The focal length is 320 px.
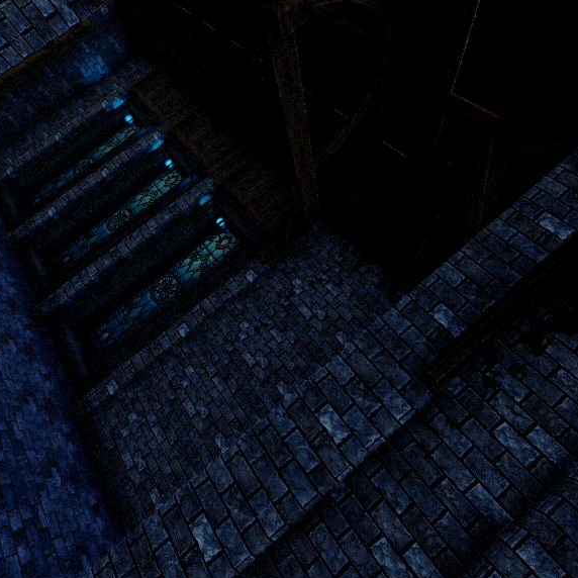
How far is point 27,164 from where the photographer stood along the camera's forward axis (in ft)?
34.8

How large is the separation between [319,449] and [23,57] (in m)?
6.64

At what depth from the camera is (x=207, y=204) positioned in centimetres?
877

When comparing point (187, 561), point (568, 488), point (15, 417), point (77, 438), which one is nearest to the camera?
point (568, 488)

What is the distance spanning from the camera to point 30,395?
625 centimetres

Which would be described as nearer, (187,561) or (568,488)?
(568,488)

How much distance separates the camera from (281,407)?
3.16 m

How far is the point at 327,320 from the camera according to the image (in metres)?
6.79

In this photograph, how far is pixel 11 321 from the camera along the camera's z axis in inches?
283

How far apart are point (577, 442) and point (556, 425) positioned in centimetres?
18

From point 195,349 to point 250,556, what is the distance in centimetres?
471

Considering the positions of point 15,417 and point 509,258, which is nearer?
point 509,258

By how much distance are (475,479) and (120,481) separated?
6.34 meters

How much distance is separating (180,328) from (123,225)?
382 centimetres

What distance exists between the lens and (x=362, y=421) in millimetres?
2998

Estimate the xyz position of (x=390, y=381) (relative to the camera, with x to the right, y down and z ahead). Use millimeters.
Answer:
(945, 862, 3083)

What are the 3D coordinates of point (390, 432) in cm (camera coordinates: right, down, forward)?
(90, 128, 295)

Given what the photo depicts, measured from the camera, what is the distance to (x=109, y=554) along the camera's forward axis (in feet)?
9.65

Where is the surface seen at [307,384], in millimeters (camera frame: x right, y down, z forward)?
(177, 932, 3198)

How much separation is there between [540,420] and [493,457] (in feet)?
1.77

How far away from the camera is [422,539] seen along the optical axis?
112 inches

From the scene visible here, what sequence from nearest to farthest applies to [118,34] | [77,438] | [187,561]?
[187,561], [77,438], [118,34]

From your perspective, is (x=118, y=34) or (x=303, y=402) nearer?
(x=303, y=402)
